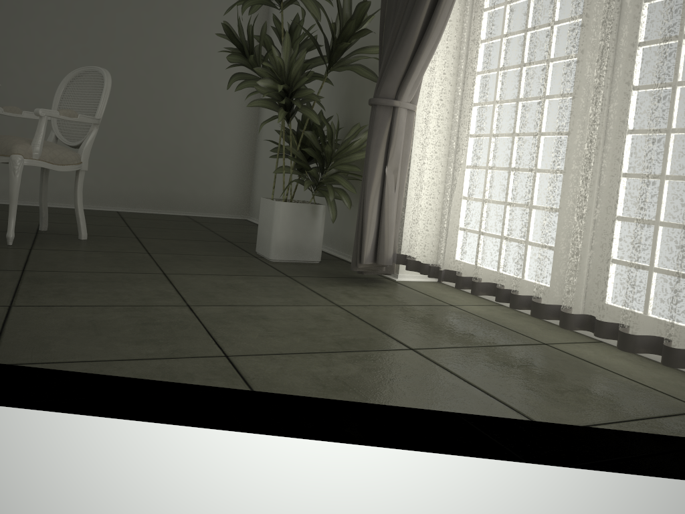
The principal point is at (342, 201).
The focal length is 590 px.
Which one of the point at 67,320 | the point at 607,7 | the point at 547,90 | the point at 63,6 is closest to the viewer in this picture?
the point at 67,320

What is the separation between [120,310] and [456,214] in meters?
1.49

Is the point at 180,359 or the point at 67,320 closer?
the point at 180,359

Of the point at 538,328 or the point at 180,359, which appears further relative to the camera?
the point at 538,328

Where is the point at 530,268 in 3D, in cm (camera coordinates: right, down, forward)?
(73, 26, 228)

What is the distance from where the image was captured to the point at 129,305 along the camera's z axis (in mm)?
2124

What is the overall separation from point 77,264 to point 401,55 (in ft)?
5.97

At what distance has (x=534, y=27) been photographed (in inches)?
91.4

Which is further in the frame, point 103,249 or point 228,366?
point 103,249

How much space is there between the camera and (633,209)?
1919 mm

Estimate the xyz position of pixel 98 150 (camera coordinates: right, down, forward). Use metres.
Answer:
(-2.20, -0.46, 5.34)

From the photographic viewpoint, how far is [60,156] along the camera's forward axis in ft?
10.8

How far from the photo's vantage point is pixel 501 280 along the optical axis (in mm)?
2392

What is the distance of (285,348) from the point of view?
181 centimetres

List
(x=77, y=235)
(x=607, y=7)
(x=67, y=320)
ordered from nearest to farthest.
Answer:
(x=67, y=320), (x=607, y=7), (x=77, y=235)

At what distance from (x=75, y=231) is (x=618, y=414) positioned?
11.2 ft

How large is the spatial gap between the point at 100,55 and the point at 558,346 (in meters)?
4.66

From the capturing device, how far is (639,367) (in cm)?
201

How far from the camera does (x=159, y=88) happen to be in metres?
5.51

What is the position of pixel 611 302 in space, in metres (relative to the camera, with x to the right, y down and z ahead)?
(0.89, 0.33, 1.94)

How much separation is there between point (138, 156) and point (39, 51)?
3.95ft

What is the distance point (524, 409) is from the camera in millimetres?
1502

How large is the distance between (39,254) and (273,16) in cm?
212
